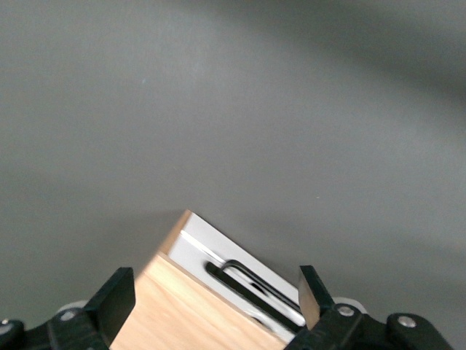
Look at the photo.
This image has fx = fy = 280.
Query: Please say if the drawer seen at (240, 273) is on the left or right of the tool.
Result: right
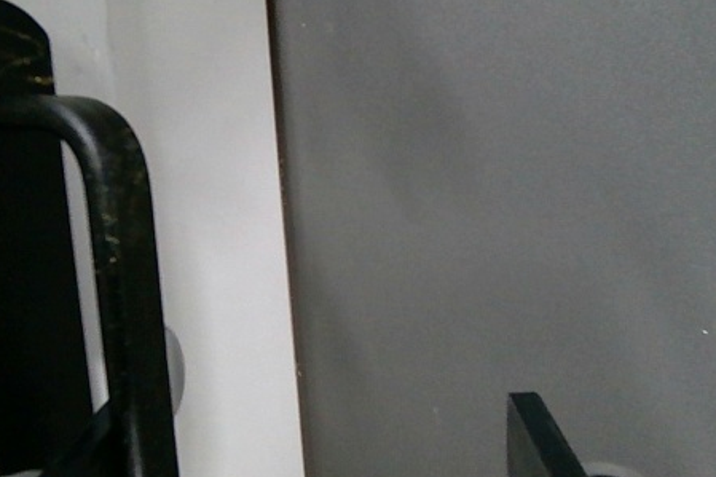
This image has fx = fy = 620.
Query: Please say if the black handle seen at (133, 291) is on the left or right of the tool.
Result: left
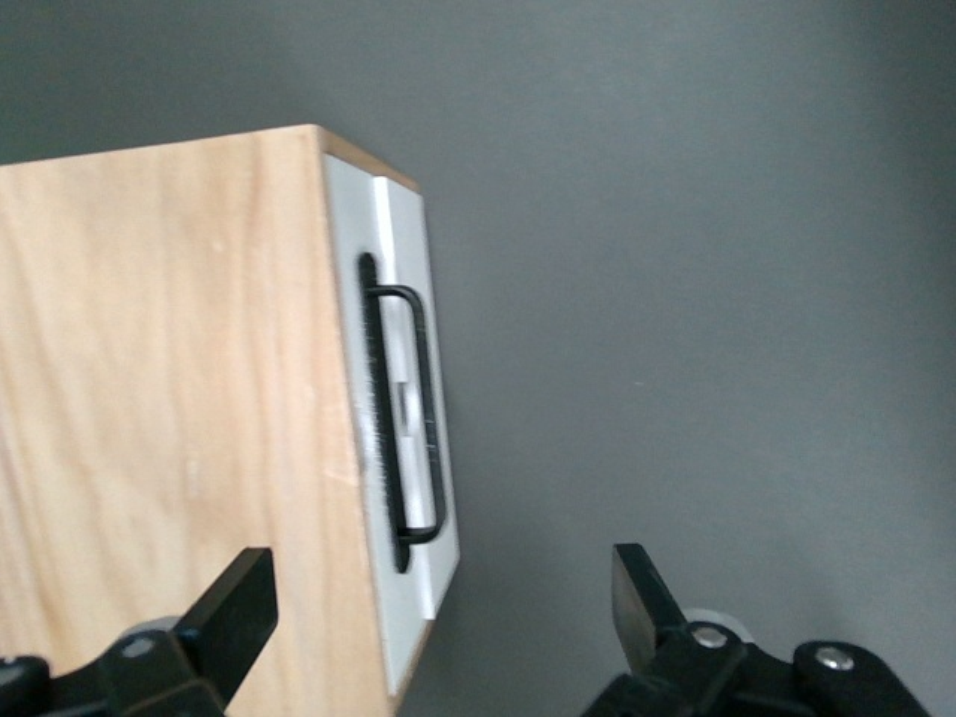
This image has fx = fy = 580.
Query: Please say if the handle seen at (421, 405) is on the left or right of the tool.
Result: left
